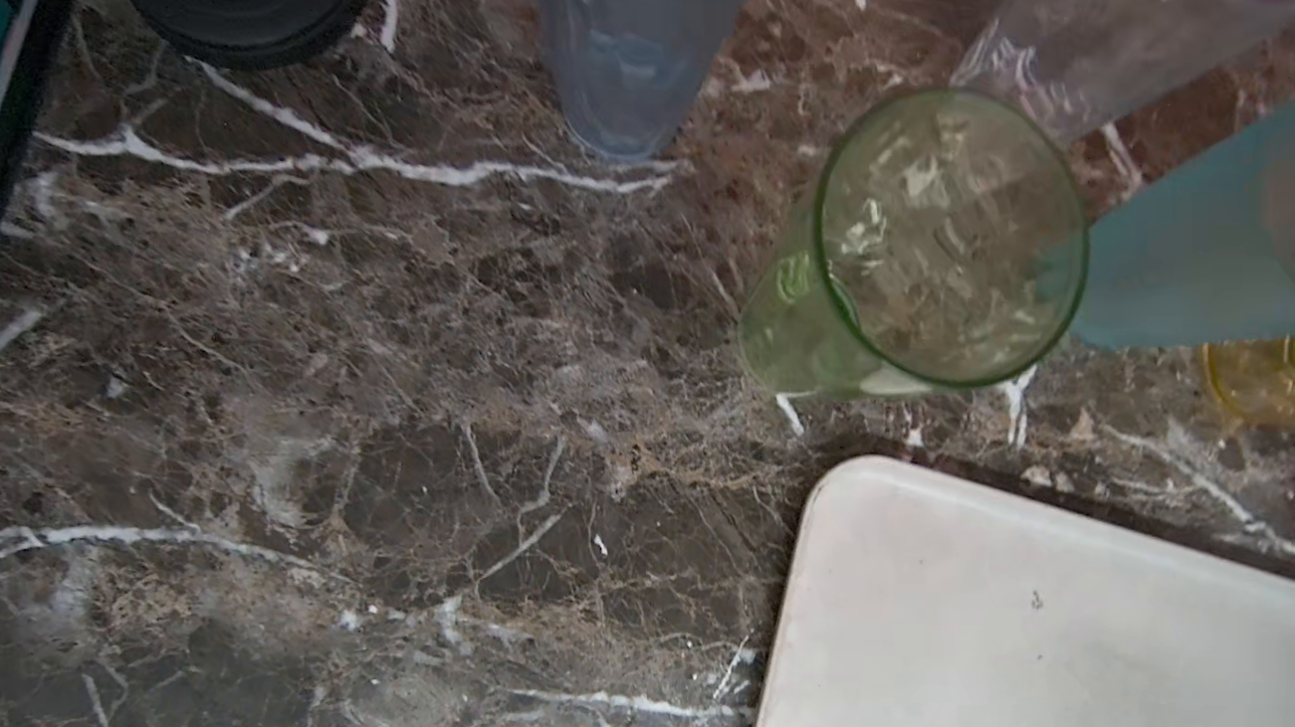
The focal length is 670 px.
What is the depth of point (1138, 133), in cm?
35.9
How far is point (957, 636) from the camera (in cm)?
32.3
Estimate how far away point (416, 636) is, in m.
0.298
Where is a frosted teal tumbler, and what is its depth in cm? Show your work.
Position in the image: (1290, 237)
Edges: (1238, 133), (1271, 339)
Span in pixels = sqrt((1271 - 1238)**2 + (339 - 133)**2) = 209 px
Physical span ~ 7.3 cm
Depth = focal length * physical span / span in pixels = 670 * 7.3 / 209 = 23.4 cm
